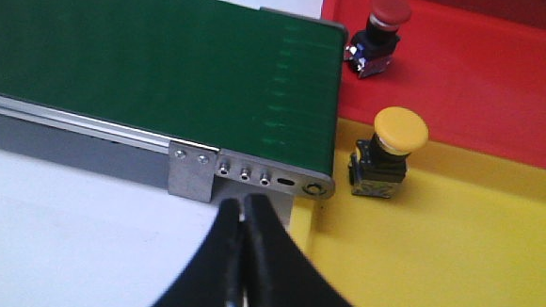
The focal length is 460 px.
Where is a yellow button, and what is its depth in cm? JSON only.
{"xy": [393, 146], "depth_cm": 31.8}
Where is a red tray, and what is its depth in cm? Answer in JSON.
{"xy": [471, 71], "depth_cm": 48.6}
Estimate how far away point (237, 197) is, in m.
0.36
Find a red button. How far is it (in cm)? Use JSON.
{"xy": [381, 28], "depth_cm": 41.4}
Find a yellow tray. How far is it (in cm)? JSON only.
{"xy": [433, 268], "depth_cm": 34.2}
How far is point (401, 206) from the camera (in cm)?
37.2
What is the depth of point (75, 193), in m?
0.35
